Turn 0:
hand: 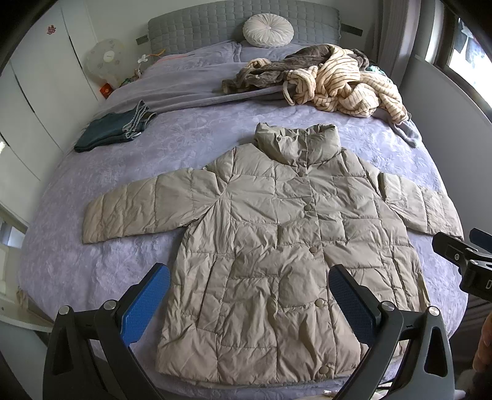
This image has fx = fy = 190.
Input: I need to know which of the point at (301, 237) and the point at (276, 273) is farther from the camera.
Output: point at (301, 237)
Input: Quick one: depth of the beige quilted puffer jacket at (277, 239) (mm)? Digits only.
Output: 338
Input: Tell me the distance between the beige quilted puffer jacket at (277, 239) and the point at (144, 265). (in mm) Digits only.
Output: 292
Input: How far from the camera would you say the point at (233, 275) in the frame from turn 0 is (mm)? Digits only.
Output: 305
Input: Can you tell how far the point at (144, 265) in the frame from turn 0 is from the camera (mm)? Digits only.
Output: 363
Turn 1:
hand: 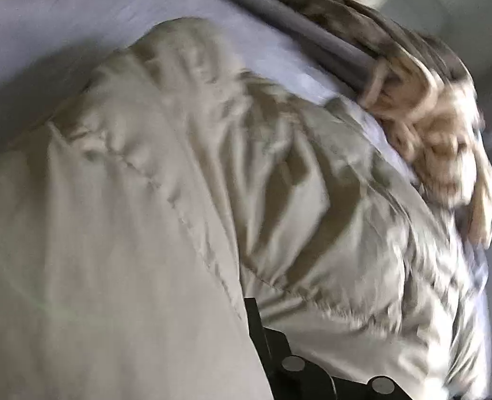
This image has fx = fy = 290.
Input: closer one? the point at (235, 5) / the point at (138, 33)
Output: point at (138, 33)
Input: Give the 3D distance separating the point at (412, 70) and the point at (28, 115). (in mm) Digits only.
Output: 536
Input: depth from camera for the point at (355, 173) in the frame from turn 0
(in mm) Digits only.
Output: 405
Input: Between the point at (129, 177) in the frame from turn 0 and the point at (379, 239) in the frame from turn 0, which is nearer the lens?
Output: point at (379, 239) in the frame from turn 0
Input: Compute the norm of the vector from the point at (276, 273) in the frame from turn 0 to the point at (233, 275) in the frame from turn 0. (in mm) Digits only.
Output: 72
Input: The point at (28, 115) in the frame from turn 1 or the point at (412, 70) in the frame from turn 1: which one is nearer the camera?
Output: point at (28, 115) in the frame from turn 1
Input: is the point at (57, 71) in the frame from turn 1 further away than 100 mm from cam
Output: yes
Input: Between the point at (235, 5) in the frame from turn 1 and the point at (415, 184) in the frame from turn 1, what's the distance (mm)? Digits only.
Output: 481
